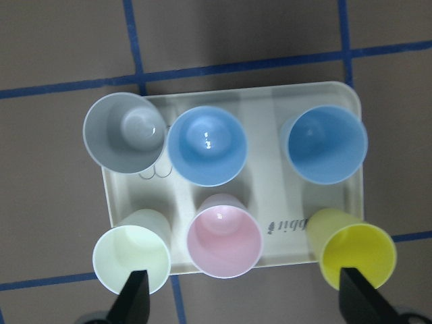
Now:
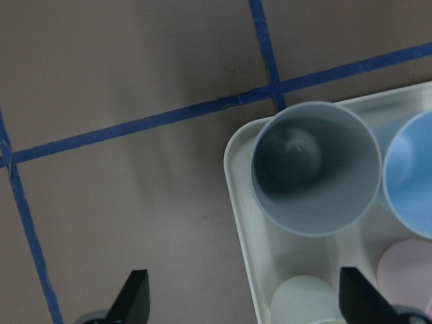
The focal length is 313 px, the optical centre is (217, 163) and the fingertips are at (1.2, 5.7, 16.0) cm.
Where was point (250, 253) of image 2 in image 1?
[112, 191]
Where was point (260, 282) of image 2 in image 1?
[119, 210]
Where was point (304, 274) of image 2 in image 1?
[151, 209]
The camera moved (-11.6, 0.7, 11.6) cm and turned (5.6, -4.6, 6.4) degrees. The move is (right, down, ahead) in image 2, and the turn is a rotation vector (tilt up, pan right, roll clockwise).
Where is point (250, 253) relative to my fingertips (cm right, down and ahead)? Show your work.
Match in image 1: (112, 191)
Lens distortion: small
Without the rotation = (112, 191) rotated by (-5.6, 4.6, -6.4) degrees = (143, 231)
Shift in x = 143 − 250 = -107 px
Pixels from centre = 143 − 217 = -74 px
Depth = (focal length × move right − pixels from centre × move ahead) ÷ shift = (313 × (-11.6) − (-74) × 11.6) ÷ (-107) = (-3630.8 − (-858.4)) ÷ (-107) = -2772.4 ÷ (-107) = 25.9 cm
Right of the camera = (x − centre x) × depth ÷ focal length = (250 − 217) × 25.9 ÷ 313 = 2.7 cm
Down from the camera = (y − centre y) × depth ÷ focal length = (253 − 163) × 25.9 ÷ 313 = 7.4 cm
Offset = (right, down, depth) − fingertips = (2.7, 7.4, 25.9) − (1.2, 5.7, 16.0) = (1.5, 1.7, 9.9) cm
Between the fingers? no
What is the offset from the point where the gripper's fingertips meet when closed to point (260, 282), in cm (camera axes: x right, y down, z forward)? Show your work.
Match in image 1: (119, 210)
Lens distortion: small
Without the rotation = (119, 210) rotated by (-5.6, 4.6, -6.4) degrees = (152, 250)
Shift in x = 152 − 260 = -108 px
Pixels from centre = 152 − 217 = -65 px
Depth = (focal length × move right − pixels from centre × move ahead) ÷ shift = (313 × (-11.6) − (-65) × 11.6) ÷ (-108) = (-3630.8 − (-754)) ÷ (-108) = -2876.8 ÷ (-108) = 26.6 cm
Right of the camera = (x − centre x) × depth ÷ focal length = (260 − 217) × 26.6 ÷ 313 = 3.7 cm
Down from the camera = (y − centre y) × depth ÷ focal length = (282 − 163) × 26.6 ÷ 313 = 10.1 cm
Offset = (right, down, depth) − fingertips = (3.7, 10.1, 26.6) − (1.2, 5.7, 16.0) = (2.5, 4.4, 10.6) cm
Between the fingers? no
